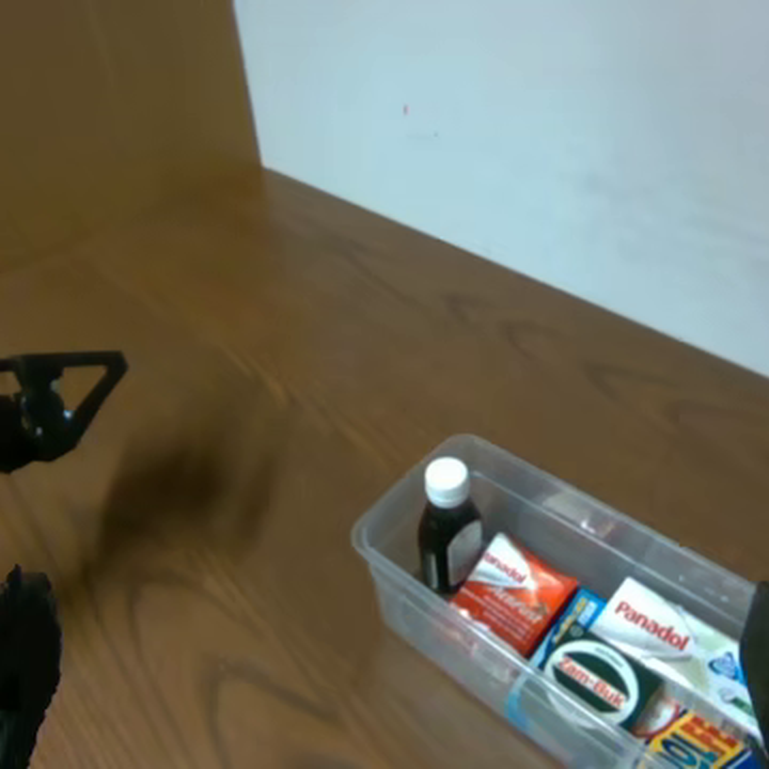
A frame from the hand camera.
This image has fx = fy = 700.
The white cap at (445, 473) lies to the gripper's right.
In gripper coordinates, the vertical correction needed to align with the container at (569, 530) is 0.239 m down.
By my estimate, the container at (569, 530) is 0.507 m from the camera.
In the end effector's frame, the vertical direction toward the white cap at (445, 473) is down.
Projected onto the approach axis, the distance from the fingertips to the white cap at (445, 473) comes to 0.343 m.
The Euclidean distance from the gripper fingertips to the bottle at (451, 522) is 0.409 m.
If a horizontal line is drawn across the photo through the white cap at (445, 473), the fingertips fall below it.
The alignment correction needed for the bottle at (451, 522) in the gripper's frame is 0.035 m right and 0.226 m down.
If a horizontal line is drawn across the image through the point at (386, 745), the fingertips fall above it.
